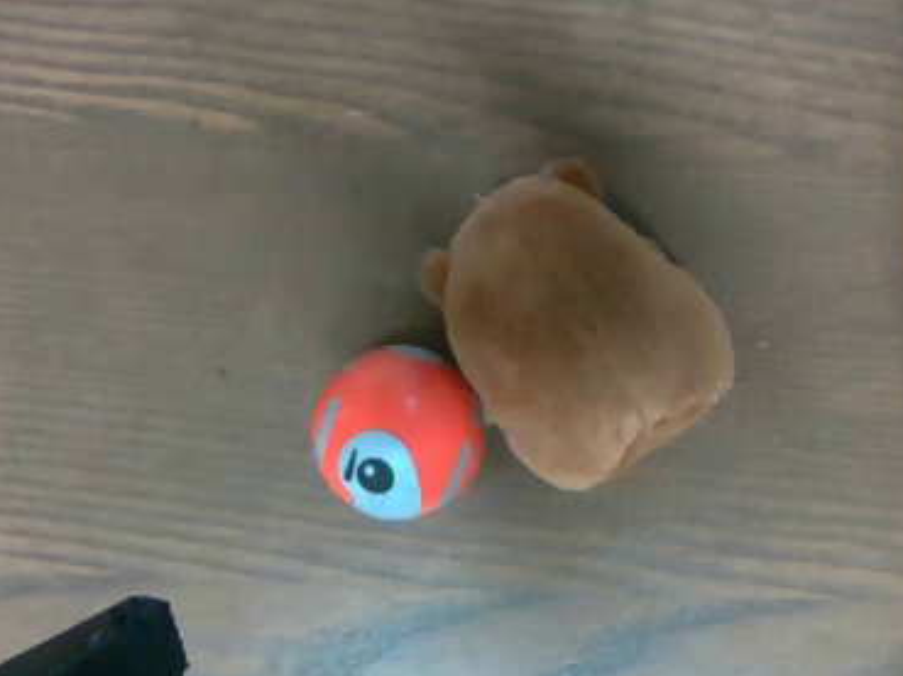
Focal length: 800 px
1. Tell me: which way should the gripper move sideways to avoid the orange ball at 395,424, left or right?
Right.
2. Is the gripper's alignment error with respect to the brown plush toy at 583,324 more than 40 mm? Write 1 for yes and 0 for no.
0
